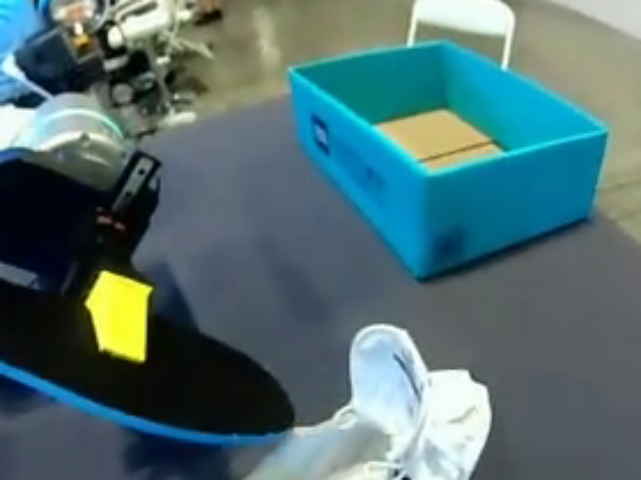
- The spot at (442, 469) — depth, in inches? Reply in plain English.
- The z-distance from the camera to the spot at (442, 469) is 12.7 inches.
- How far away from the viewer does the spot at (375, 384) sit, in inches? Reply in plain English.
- The camera is separated from the spot at (375, 384) by 12.0 inches.
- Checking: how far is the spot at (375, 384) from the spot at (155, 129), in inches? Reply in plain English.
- Straight-line distance, the spot at (375, 384) to the spot at (155, 129): 112.6 inches.
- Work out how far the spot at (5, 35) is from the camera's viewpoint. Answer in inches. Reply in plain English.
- The spot at (5, 35) has a depth from the camera of 94.3 inches.
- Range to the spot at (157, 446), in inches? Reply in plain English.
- The range from the camera to the spot at (157, 446) is 16.0 inches.
